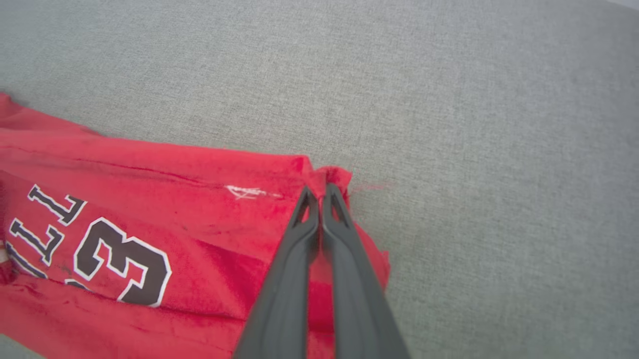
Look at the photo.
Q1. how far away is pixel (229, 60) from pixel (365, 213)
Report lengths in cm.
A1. 18.4

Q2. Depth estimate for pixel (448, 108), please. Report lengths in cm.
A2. 18.6

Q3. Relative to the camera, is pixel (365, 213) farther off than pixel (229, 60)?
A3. nope

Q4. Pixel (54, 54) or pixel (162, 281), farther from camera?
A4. pixel (54, 54)

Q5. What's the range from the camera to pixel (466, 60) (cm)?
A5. 20.2

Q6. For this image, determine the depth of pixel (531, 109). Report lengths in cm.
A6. 18.1

